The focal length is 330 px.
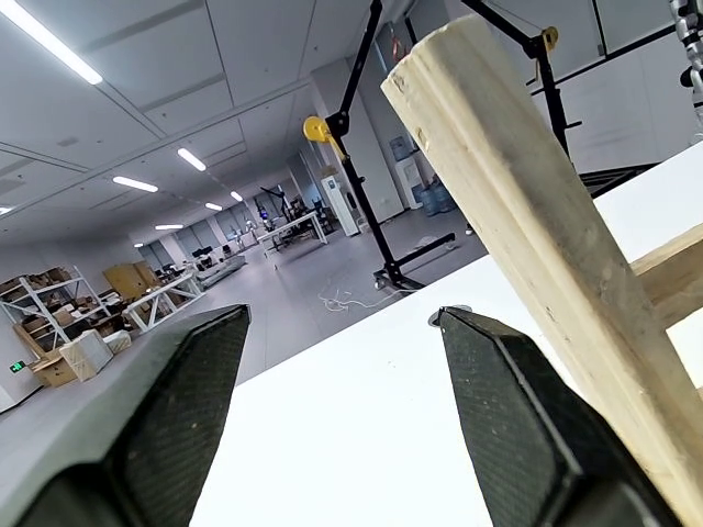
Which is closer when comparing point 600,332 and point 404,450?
point 600,332

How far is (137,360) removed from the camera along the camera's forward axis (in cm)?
6.4

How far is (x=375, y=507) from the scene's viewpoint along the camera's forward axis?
0.790 ft

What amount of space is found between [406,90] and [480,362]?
0.082 metres

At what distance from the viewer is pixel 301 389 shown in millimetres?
435

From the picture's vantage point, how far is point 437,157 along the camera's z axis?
10.9cm

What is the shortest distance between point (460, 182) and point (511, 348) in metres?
0.062

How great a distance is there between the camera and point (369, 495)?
0.824 feet

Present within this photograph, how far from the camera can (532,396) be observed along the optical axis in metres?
0.057

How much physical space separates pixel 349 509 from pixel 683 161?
76.7 cm

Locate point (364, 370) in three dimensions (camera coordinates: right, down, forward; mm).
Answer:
(16, 103, 410)

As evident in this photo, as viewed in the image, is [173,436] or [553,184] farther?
[553,184]

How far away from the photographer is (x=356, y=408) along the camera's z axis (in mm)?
350

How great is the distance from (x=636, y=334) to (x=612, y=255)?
1.01 inches

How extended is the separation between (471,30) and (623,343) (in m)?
0.098

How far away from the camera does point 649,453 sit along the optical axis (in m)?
0.116

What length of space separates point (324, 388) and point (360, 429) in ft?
0.336

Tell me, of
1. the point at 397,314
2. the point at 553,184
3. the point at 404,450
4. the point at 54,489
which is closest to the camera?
the point at 54,489

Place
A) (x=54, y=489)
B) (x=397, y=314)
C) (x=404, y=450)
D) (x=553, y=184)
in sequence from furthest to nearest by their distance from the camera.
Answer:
(x=397, y=314) > (x=404, y=450) > (x=553, y=184) > (x=54, y=489)

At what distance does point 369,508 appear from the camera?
24.2cm

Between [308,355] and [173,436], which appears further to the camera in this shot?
[308,355]

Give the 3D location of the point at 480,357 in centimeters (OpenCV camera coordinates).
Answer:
(2.9, 1.6, 7.4)

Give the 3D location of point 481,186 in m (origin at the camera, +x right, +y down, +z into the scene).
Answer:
(0.039, -0.031, 0.100)
